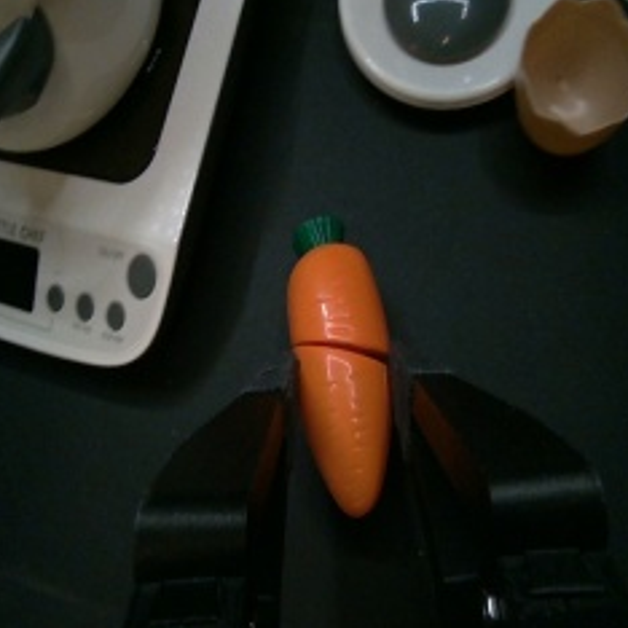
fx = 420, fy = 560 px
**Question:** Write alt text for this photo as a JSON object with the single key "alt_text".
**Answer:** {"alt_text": "A toy carrot with a green top between two black gripper jaws, with a white toy cooker and an eggshell-like piece nearby on a dark surface."}

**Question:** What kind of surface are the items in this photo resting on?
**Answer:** They are resting on a dark, plain, flat surface.

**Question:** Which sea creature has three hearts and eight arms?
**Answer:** An octopus

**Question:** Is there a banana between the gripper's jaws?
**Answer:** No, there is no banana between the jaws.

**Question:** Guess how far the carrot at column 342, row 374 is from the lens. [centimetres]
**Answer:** 13.1

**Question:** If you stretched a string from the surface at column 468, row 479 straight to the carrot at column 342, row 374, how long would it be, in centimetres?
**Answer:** 5.5

